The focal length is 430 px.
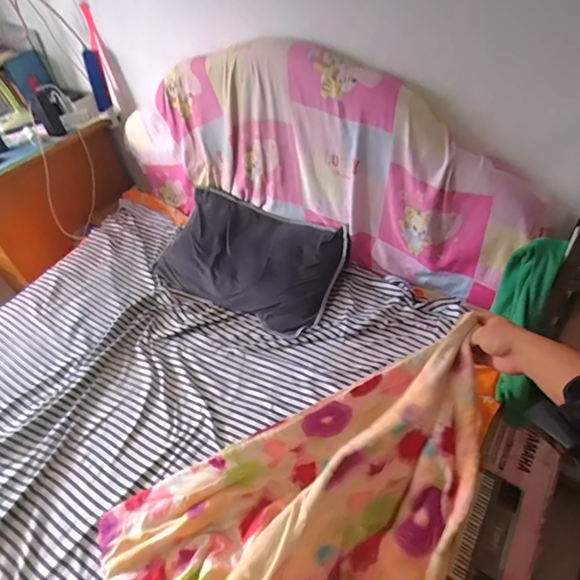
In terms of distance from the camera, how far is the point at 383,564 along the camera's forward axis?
2.232 ft

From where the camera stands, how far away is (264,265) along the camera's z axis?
1346mm

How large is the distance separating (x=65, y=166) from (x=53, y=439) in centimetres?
100.7

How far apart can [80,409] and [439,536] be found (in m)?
0.936

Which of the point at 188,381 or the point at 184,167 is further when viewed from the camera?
the point at 184,167

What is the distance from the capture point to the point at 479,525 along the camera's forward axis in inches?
35.06

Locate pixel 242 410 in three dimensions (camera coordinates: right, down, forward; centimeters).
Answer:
(-12.0, 30.8, 110.0)

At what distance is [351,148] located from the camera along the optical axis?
108.9 centimetres

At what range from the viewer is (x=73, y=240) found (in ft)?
5.626

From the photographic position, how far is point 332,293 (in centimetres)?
130.7

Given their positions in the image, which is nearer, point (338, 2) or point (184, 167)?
point (338, 2)

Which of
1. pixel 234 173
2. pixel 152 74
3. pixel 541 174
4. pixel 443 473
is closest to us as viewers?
pixel 443 473

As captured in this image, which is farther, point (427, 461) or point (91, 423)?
point (91, 423)

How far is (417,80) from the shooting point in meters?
0.932

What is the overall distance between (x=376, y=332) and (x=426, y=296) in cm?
18.8

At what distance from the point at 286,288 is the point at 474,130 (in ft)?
2.150

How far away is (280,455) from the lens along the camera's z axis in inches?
34.53

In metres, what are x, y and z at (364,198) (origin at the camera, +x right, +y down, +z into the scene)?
(0.206, -0.253, 1.188)

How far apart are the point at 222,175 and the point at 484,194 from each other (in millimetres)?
816

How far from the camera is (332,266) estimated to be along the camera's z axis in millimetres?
1271

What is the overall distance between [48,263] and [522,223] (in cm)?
165.9

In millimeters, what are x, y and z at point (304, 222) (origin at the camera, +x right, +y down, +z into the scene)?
(48, -216, 1374)

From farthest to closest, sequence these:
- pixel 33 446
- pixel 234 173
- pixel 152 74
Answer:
pixel 152 74 → pixel 234 173 → pixel 33 446
